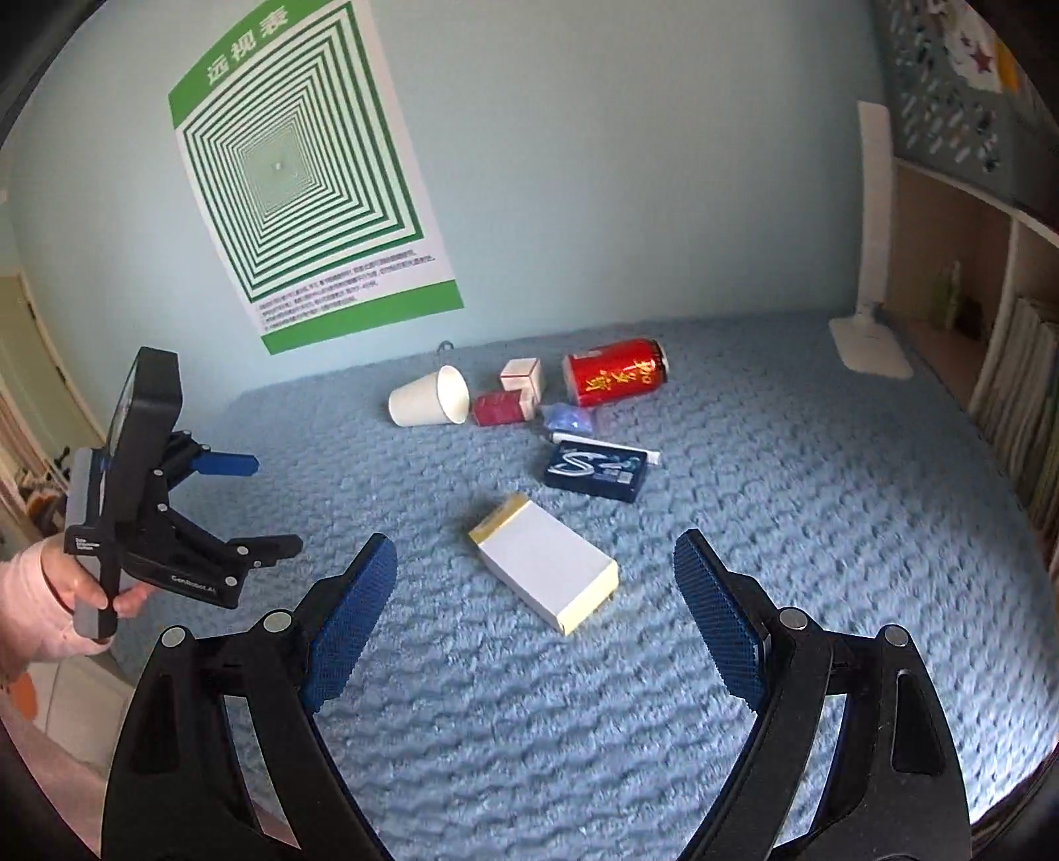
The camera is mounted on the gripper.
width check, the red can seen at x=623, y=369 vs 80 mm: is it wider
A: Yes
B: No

B

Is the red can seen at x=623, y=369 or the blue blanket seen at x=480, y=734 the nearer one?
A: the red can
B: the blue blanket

B

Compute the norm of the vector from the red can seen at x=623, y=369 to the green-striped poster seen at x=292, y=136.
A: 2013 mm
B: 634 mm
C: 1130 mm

B

